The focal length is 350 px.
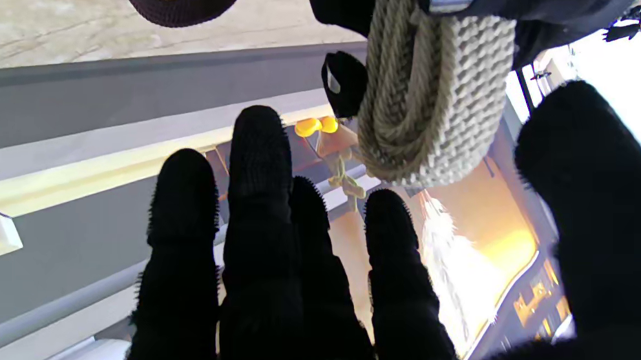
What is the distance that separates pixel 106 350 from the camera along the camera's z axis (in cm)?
33.7

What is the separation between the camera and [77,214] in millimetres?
358

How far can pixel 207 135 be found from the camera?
46.9 cm

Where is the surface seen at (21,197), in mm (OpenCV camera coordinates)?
(-286, 16, 337)

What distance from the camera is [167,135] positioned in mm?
438

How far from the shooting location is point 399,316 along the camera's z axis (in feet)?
0.39

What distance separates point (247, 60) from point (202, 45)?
0.281 feet

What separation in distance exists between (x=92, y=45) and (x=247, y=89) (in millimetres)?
207

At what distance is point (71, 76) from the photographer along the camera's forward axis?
398 mm

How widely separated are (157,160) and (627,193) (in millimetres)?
439

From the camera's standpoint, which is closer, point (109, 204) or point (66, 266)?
point (66, 266)

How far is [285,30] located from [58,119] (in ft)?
1.04

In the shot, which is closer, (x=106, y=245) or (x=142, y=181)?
(x=106, y=245)

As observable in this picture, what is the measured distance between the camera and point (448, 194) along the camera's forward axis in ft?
2.51

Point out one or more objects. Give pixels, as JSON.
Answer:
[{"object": "roll", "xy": [428, 86]}]

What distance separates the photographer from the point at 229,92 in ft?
1.68

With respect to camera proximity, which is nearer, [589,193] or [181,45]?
[589,193]

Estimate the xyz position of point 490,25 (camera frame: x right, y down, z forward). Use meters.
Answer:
(0.052, -0.048, 0.107)
